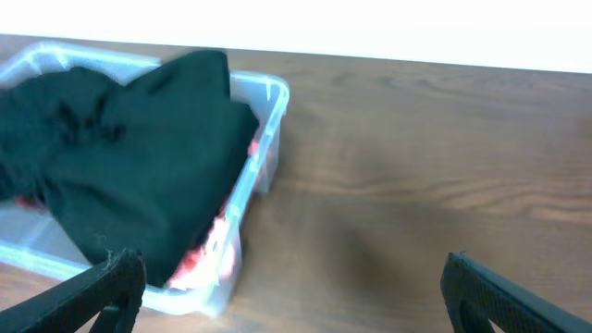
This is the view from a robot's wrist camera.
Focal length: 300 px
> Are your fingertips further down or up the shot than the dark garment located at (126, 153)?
Down.
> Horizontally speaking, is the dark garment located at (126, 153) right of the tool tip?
no
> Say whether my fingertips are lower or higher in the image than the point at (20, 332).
Higher.
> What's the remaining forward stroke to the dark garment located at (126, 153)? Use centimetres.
20.3cm forward.
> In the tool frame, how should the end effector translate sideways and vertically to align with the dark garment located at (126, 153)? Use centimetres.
16.8cm left, then 4.2cm down.
